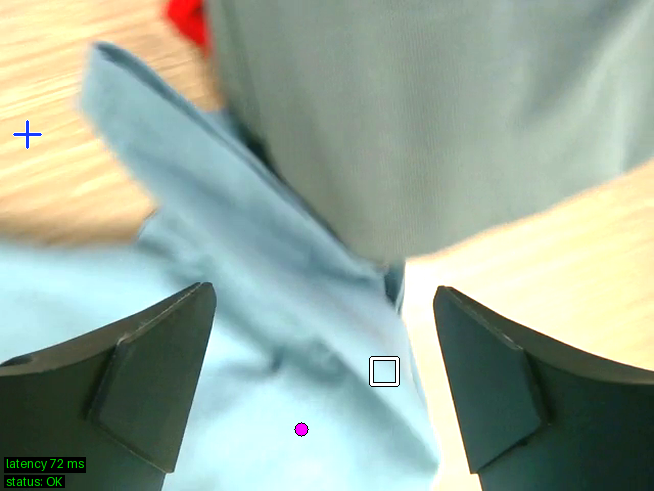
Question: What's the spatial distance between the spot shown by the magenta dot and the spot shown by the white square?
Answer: ~2.4 inches

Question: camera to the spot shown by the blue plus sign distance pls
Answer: ~7.7 inches

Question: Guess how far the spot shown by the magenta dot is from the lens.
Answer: ~9.6 inches

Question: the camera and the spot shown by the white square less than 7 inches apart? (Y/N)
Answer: N

